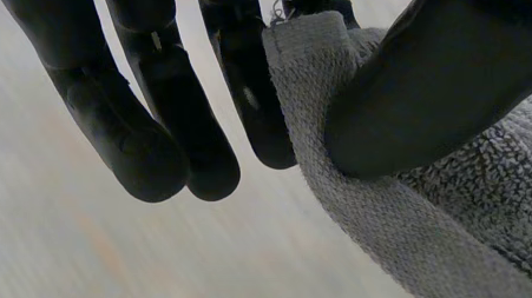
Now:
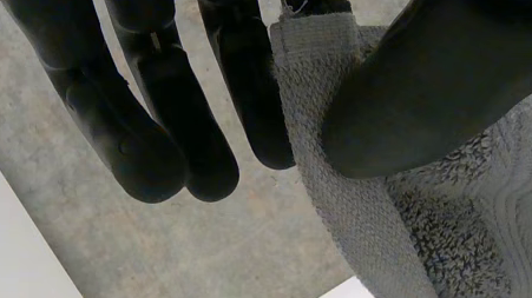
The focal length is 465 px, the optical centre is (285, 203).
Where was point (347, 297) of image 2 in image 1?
out of view
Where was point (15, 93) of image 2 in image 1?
out of view
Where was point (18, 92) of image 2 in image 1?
out of view
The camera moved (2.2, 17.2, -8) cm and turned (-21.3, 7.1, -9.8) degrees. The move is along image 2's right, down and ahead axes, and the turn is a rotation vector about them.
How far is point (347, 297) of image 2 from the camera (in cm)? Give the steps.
In image 1: out of view, so can't triangulate
Depth ≈ 57.0 cm
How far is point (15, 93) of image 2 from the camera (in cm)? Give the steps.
In image 1: out of view, so can't triangulate
Depth ≈ 57.4 cm
